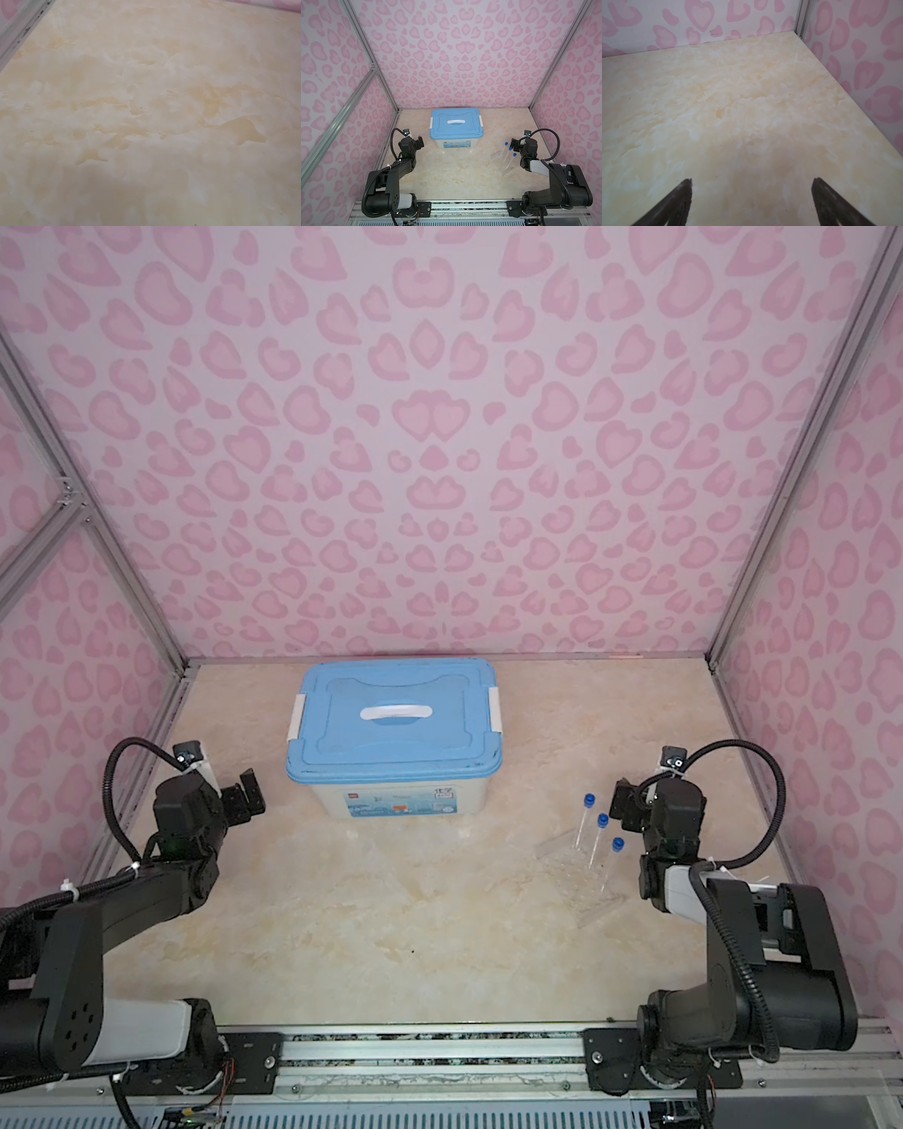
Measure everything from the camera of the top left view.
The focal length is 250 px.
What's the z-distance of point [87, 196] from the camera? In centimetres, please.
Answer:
20.1
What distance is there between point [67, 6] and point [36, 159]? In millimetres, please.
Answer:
223
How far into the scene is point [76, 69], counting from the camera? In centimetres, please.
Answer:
27.7
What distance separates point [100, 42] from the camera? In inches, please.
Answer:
12.1
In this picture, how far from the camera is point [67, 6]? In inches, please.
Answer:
13.5
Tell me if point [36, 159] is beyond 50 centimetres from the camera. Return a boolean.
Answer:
false
